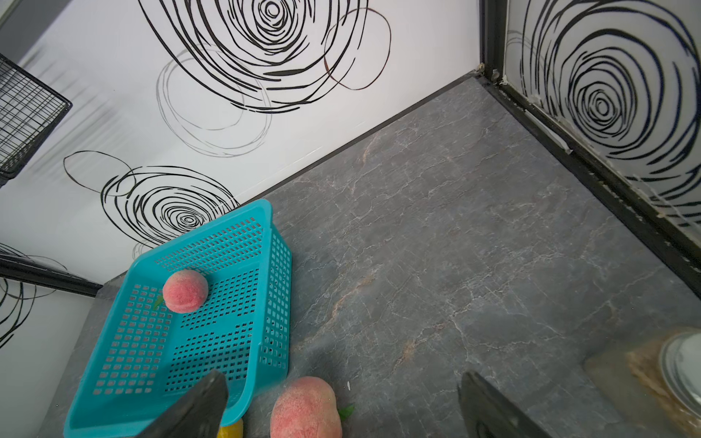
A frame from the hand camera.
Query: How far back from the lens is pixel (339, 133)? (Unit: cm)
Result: 53.5 centimetres
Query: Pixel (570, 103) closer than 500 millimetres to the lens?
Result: Yes
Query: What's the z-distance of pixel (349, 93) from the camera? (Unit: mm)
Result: 480 millimetres
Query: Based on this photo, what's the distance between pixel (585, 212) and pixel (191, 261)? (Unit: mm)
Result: 608 millimetres
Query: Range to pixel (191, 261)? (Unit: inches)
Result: 18.7 inches
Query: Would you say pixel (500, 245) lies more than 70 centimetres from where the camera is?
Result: No
